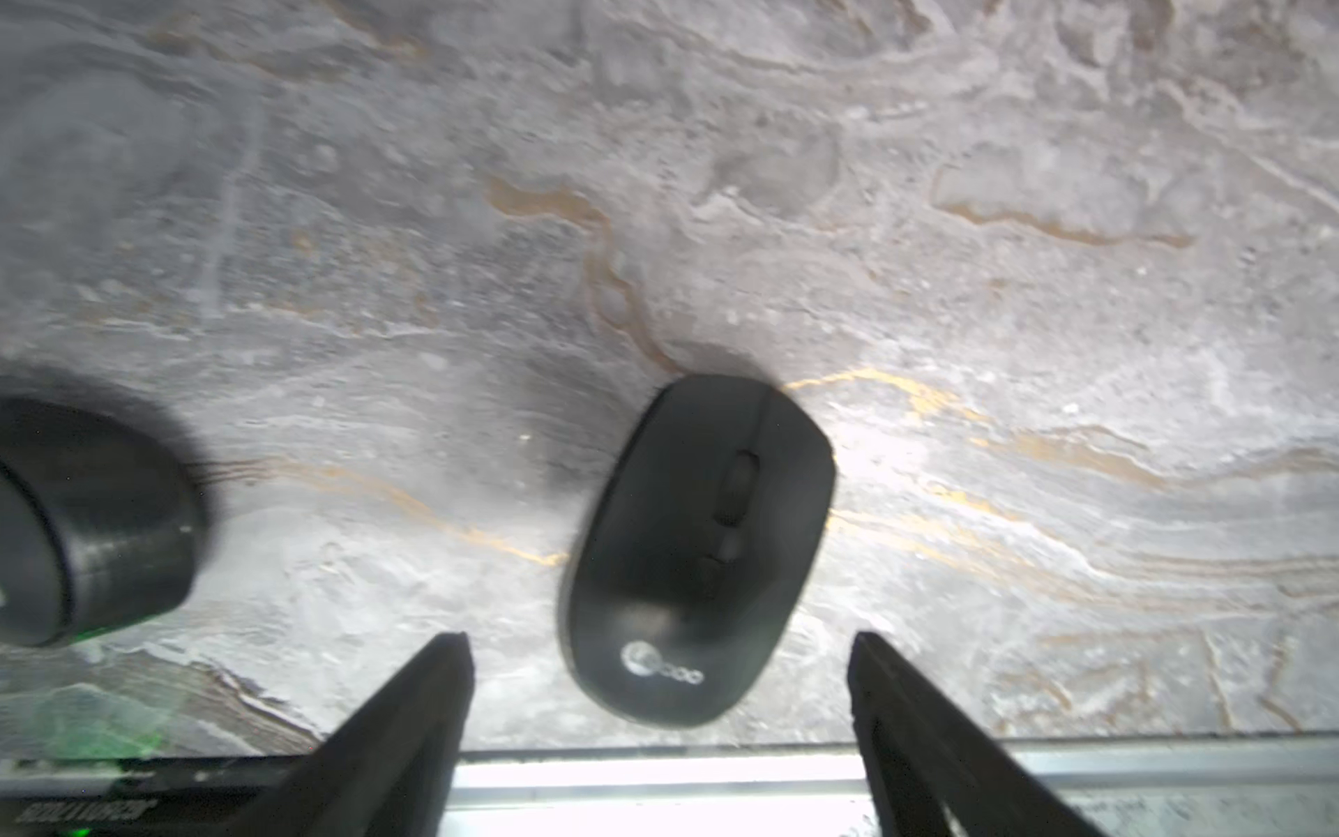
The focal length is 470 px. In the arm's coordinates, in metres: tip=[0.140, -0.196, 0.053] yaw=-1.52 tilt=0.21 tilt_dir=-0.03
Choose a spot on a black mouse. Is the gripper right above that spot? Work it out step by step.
Black mouse: pixel (704, 533)
Where the gripper would land: (661, 601)
Gap right in the image ~ 0.010 m
Gap up in the image ~ 0.016 m
Image right, in the arm's axes = (cos(yaw), sin(yaw)) = (cos(-1.52), sin(-1.52)) = (0.051, -0.999)
Image up, in the arm's axes = (-sin(yaw), cos(yaw)) = (0.999, 0.051)
Move = gap right * image right + gap up * image up = 0.010 * (0.051, -0.999) + 0.016 * (0.999, 0.051) = (0.016, -0.009) m
Target = tip + move = (0.140, -0.196) + (0.016, -0.009) = (0.156, -0.205) m
Distance to move = sqrt(0.016**2 + (-0.009)**2) = 0.018 m
Lined up (within 0.02 m)? 0.018 < 0.02, so yes
